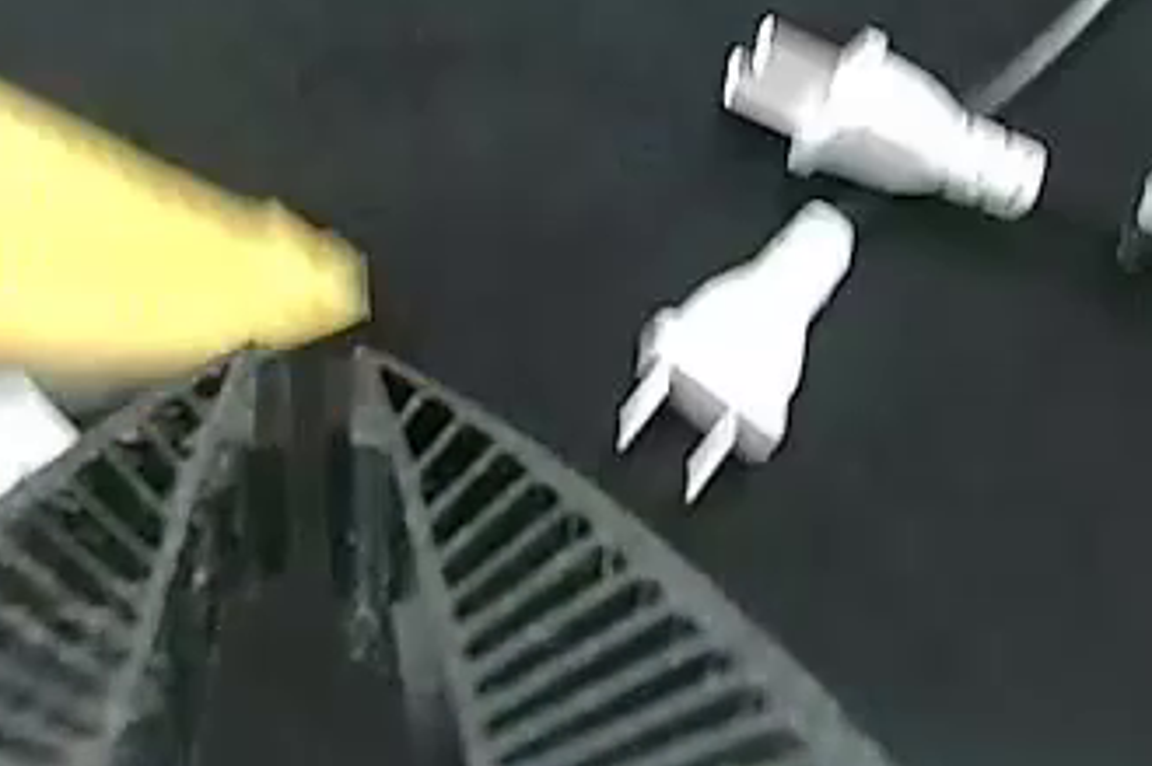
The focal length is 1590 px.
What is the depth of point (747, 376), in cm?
24.0
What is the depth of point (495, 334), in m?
0.248
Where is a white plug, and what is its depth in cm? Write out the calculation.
Position in the image: (719, 355)
Opposite edges: (661, 314), (801, 370)
Size in pixels = √((801 − 661)² + (370 − 314)²) = 151 px
Real size ≈ 2.2 cm
Distance from the camera = focal length × real size ÷ size in pixels = 1590 × 2.2 ÷ 151 = 23.2 cm
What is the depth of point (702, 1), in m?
0.275
